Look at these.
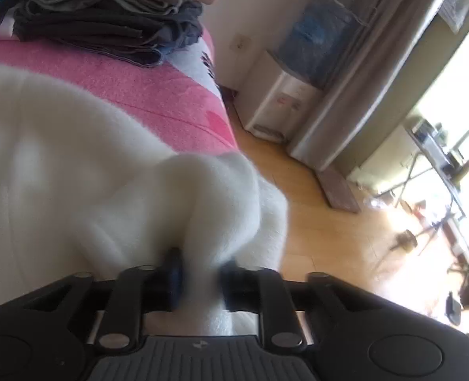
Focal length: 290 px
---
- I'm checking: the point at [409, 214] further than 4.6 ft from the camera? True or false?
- True.
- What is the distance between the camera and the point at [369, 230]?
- About 5 ft.
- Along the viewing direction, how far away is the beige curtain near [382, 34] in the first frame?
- About 3 ft.
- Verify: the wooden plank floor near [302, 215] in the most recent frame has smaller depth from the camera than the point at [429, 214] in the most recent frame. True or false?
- True.
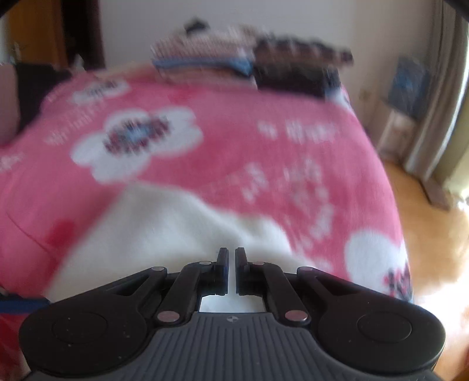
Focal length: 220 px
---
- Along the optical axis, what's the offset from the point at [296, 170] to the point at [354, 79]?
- About 3 ft.
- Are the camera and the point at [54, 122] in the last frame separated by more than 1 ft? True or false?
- True.
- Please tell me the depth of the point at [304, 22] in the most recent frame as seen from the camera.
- About 3 ft.
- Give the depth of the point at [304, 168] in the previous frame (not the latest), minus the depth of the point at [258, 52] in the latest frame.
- 3 ft.
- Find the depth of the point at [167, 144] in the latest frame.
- About 1 ft.
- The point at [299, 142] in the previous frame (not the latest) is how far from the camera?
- About 5 ft.
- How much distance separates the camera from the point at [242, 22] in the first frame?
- About 4 ft.
